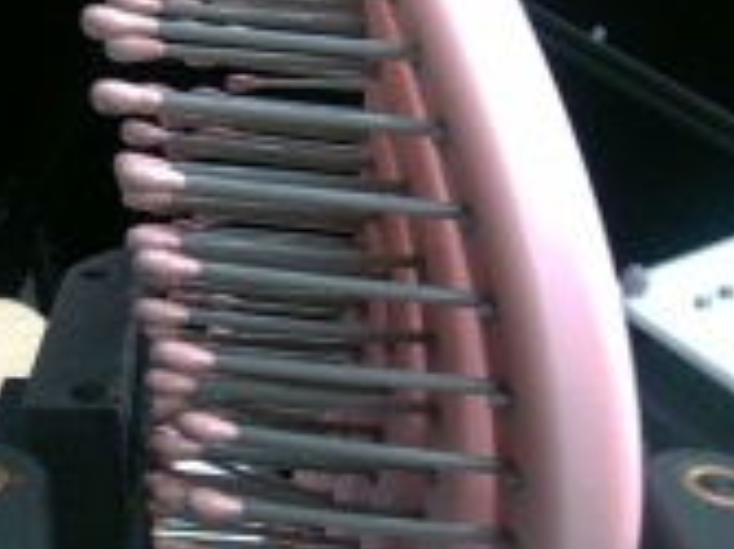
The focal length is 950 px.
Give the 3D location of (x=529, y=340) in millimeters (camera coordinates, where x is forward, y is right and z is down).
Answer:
(68, 11, 4)

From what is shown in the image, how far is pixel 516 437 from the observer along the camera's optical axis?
6.9 cm

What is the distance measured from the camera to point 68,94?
1514 mm

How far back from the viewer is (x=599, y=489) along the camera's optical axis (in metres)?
0.068

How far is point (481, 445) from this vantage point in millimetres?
72

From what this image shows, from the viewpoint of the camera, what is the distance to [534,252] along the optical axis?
68 millimetres

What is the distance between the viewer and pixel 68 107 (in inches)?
59.63

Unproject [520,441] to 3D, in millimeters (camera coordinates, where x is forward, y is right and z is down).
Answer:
(69, 10, 12)

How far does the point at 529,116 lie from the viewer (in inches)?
2.77

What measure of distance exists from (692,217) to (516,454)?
1.275 m

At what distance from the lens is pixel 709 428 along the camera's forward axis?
0.241 metres

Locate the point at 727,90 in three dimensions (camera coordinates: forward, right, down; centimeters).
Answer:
(127.9, 43.9, -23.1)

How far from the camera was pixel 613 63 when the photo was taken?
127.3cm
